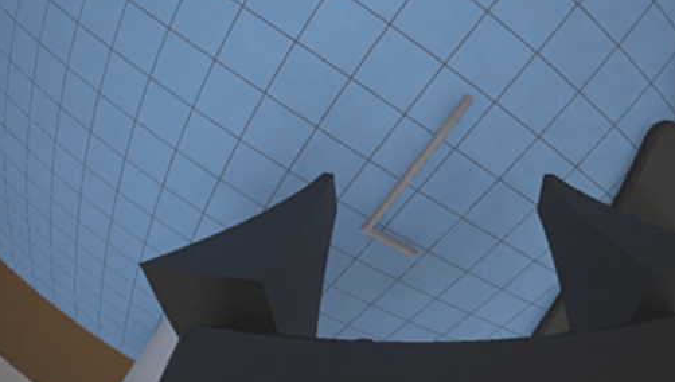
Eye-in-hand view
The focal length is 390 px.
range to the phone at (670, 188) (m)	0.14
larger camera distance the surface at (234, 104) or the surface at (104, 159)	surface at (104, 159)
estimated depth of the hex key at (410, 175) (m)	0.16
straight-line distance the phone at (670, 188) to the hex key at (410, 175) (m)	0.13
